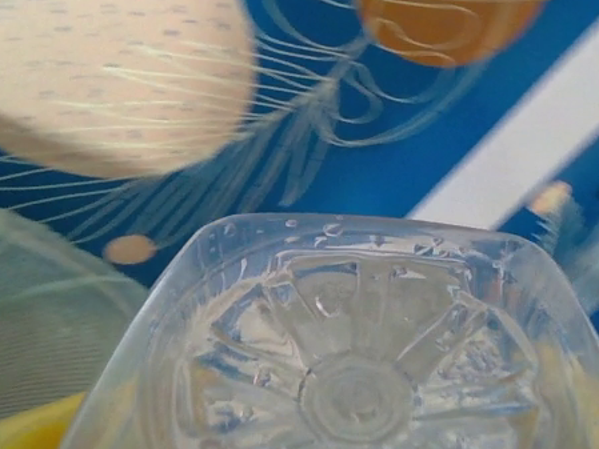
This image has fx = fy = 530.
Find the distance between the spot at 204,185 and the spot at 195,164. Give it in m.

0.023 meters.

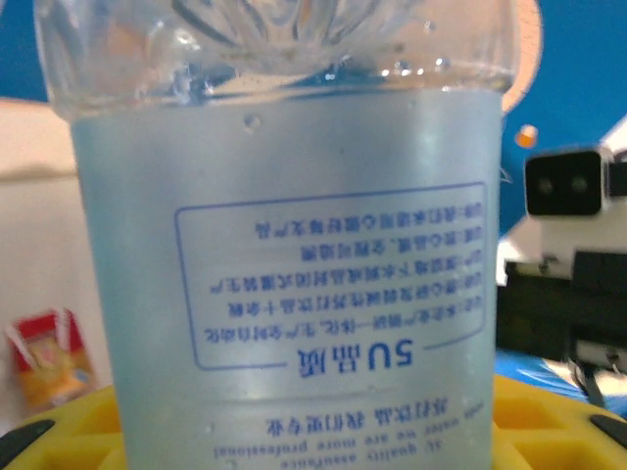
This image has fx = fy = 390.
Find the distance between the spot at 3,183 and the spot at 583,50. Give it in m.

0.862 meters.

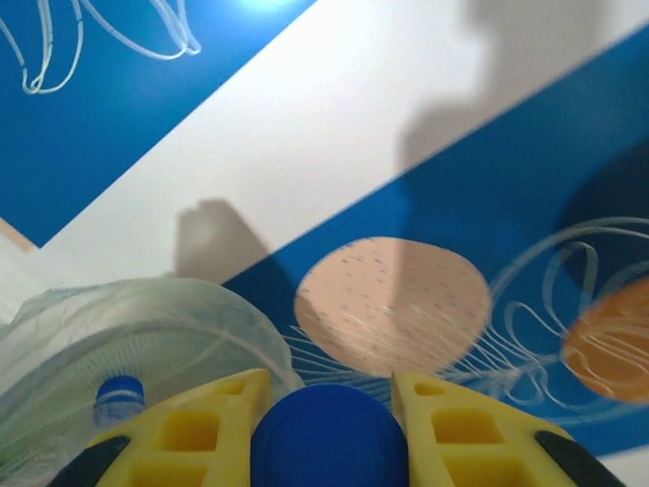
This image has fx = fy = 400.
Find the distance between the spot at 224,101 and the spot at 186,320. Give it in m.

0.149 meters.

